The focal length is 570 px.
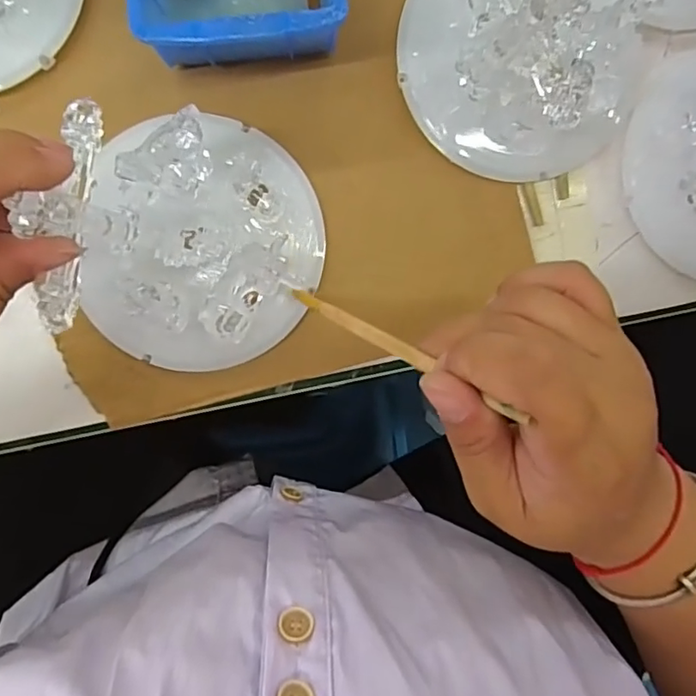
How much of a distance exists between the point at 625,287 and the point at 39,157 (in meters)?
0.292

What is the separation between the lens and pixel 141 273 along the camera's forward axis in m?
0.290

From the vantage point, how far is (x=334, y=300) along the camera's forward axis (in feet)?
1.011

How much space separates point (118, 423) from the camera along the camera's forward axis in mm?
311

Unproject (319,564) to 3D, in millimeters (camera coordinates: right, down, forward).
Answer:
(-12, 90, 248)

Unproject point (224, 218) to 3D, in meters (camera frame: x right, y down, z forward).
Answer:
(-0.062, -0.065, 0.281)

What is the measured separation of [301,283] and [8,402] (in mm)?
170

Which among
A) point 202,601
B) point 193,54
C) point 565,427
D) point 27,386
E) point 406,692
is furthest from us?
point 27,386

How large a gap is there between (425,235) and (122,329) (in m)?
0.167

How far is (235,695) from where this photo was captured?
0.650 ft

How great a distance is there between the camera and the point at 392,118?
0.970 feet

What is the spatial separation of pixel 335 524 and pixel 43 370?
6.81 inches

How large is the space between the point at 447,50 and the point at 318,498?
0.247 metres

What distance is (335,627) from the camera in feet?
0.724

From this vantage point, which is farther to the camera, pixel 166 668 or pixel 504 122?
pixel 504 122

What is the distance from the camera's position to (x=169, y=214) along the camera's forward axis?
27.7cm

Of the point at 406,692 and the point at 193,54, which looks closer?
the point at 406,692

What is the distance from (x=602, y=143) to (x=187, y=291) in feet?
0.773

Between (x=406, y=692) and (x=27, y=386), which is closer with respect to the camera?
(x=406, y=692)

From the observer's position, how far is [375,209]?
12.04 inches

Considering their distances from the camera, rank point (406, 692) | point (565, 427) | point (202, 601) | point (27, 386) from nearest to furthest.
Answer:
1. point (565, 427)
2. point (406, 692)
3. point (202, 601)
4. point (27, 386)

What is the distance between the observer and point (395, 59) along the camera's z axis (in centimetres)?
28.8

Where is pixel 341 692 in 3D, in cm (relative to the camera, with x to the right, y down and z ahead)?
(-0.2, 11.5, 20.2)
